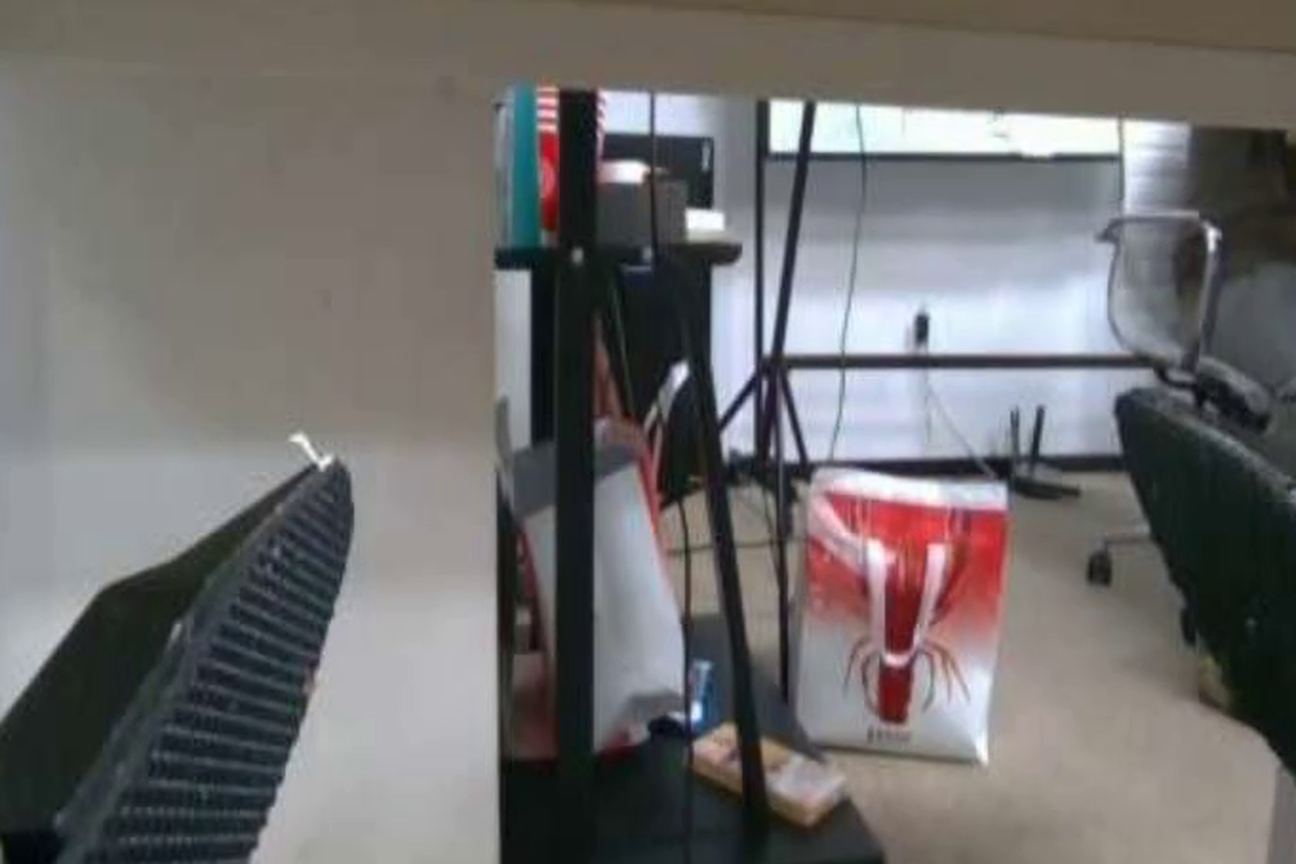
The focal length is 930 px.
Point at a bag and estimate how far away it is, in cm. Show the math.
Position in the image: (901, 552)
Edge pixels: (800, 606), (998, 623)
Apparent size = sqrt((998 - 800)^2 + (623 - 606)^2) = 199 px
Physical size ≈ 28.6 cm
Distance from the camera = focal length * physical size / apparent size = 930 * 28.6 / 199 = 133.7 cm
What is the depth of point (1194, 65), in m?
0.768
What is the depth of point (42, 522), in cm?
74.5
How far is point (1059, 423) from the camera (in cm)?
321.9
